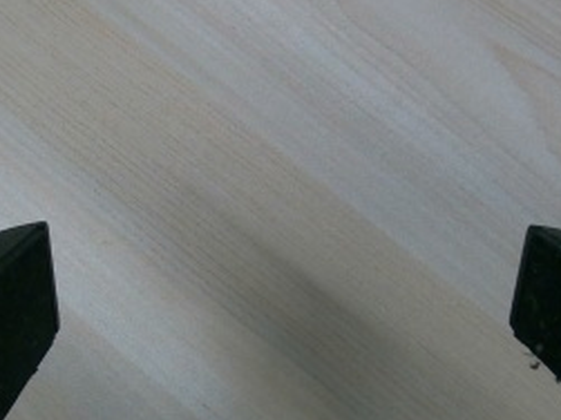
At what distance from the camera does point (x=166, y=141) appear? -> 6.0 inches or so.
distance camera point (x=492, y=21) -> It's about 6.2 inches away.
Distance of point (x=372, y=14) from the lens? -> I'd say 6.2 inches.
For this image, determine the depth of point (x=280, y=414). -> 5.8 inches from the camera.
